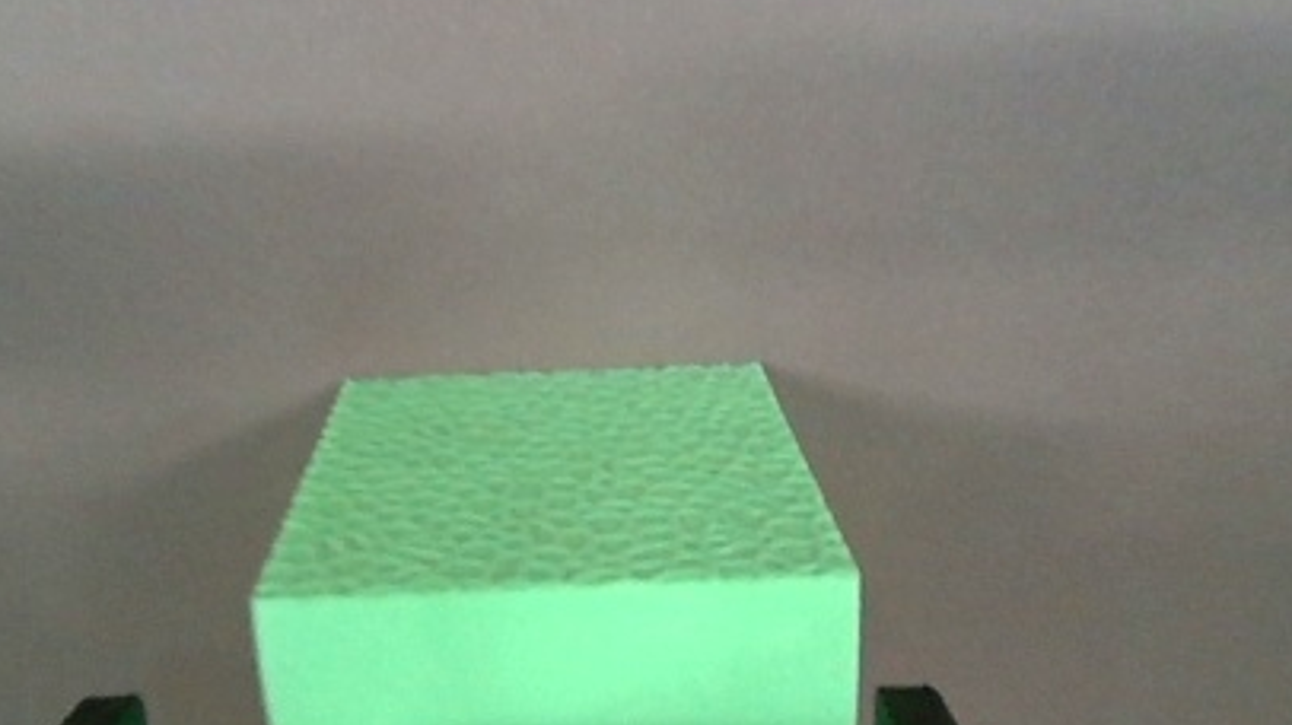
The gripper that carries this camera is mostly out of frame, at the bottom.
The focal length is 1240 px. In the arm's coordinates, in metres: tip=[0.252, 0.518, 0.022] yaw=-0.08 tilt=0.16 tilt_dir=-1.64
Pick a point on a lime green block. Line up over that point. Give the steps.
Lime green block: at (561, 602)
Where the gripper would land: (518, 707)
Offset right in the picture ≈ 0.007 m
Offset up in the picture ≈ 0.037 m
Picture right, in the arm's axes = (cos(yaw), sin(yaw)) = (cos(-0.08), sin(-0.08)) = (0.997, -0.080)
Picture up, in the arm's axes = (-sin(yaw), cos(yaw)) = (0.080, 0.997)
Move = offset right × picture right + offset up × picture up = 0.007 × (0.997, -0.080) + 0.037 × (0.080, 0.997) = (0.010, 0.036) m
Target = tip + move = (0.252, 0.518) + (0.010, 0.036) = (0.262, 0.554) m
Length of the move = √(0.010² + 0.036²) = 0.037 m
Lined up already (within 0.02 m)? 0.037 ≥ 0.02, so no
